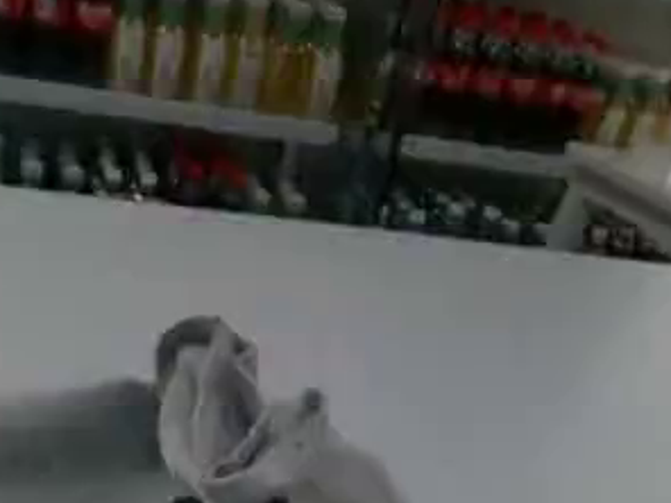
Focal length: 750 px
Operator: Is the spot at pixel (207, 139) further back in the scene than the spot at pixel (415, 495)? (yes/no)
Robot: yes
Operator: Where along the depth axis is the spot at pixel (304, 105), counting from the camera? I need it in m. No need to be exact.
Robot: approximately 1.4 meters
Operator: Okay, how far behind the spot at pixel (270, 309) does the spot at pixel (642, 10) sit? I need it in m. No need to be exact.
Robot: approximately 1.5 meters
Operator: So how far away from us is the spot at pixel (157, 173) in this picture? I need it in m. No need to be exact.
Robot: approximately 1.4 meters
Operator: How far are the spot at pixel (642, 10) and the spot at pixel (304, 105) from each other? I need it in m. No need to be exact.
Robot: approximately 1.0 meters
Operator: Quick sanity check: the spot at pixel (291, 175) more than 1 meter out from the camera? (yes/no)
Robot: yes
